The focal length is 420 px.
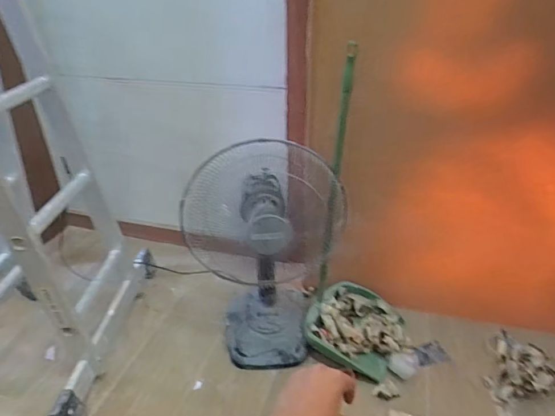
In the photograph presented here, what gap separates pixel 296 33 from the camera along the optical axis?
1.154 metres

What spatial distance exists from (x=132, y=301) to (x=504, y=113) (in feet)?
4.032

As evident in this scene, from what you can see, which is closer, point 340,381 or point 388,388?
point 340,381

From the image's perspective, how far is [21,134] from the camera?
5.435 feet

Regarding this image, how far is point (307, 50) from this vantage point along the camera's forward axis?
1.088 metres

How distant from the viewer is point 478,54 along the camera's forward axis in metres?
1.040

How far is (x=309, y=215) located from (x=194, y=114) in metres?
0.590

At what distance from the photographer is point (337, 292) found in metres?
1.329

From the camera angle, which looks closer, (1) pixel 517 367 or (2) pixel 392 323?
(1) pixel 517 367

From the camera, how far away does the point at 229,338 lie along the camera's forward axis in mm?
1230

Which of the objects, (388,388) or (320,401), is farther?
(388,388)

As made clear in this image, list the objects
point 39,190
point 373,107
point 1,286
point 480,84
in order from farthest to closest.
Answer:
point 39,190 → point 373,107 → point 1,286 → point 480,84

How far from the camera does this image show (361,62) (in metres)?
1.354

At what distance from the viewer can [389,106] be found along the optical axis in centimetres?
138.4

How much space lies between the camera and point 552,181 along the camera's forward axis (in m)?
1.016

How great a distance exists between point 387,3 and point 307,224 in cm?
67.6

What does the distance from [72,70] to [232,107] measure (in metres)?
0.608

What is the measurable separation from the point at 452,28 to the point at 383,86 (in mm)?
308

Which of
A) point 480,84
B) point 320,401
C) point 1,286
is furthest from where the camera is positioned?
point 1,286

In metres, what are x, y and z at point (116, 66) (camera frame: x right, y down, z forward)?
(-0.573, -0.504, 1.486)

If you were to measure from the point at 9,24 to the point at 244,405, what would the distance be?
43.08 inches

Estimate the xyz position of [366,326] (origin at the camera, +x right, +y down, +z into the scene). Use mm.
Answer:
(253, 338, 1186)

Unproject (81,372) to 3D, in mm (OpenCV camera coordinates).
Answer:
(-503, 423, 1073)
